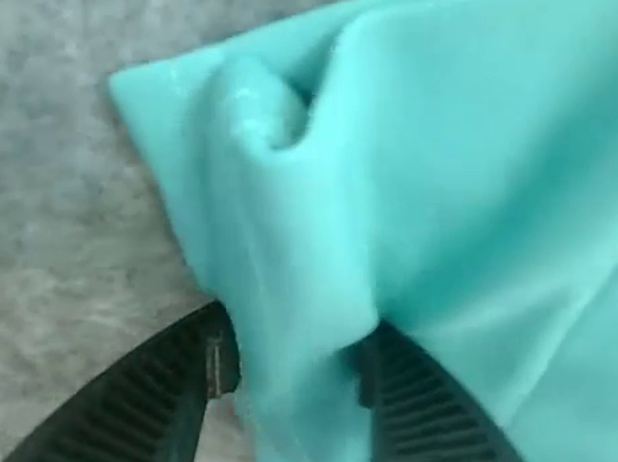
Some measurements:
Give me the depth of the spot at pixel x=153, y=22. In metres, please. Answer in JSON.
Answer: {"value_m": 0.084}
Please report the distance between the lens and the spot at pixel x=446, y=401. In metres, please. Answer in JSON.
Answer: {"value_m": 0.099}
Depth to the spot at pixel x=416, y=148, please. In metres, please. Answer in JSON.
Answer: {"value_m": 0.092}
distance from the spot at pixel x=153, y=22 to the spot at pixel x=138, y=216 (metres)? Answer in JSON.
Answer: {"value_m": 0.035}
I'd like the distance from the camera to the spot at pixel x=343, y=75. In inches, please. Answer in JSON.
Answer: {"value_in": 3.3}
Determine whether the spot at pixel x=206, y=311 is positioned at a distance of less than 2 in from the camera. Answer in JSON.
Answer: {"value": false}
